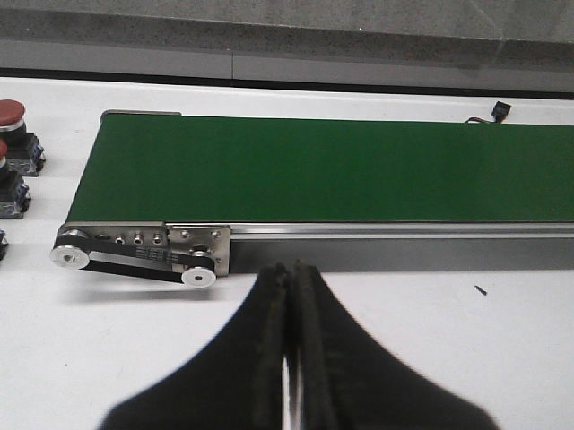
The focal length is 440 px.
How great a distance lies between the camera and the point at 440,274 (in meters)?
0.431

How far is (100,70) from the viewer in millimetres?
608

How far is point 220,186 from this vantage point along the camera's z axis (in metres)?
0.389

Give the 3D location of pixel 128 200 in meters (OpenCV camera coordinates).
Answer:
(-0.132, 0.004, 0.366)

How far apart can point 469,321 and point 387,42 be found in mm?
381

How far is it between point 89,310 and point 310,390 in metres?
0.346

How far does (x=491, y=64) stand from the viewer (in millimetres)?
646

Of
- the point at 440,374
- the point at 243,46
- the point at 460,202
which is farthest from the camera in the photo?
the point at 243,46

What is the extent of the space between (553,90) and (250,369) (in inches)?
30.66

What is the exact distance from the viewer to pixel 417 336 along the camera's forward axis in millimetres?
380

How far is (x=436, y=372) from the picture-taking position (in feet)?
1.180

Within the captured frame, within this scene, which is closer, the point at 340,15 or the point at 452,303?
the point at 452,303

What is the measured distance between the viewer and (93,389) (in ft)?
1.061

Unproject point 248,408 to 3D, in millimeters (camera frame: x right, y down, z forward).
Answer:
(-5, 28, 58)

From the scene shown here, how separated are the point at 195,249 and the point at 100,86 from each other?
0.349 metres

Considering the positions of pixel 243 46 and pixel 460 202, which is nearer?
pixel 460 202

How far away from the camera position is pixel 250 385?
0.064 m

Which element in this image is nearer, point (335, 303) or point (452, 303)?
point (335, 303)

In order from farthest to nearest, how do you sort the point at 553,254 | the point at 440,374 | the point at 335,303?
the point at 553,254
the point at 440,374
the point at 335,303

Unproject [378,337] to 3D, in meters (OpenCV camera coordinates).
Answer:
(0.078, 0.121, 0.377)

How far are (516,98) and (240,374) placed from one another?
74.3cm

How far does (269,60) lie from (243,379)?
1.929 ft

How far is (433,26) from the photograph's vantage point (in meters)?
0.614
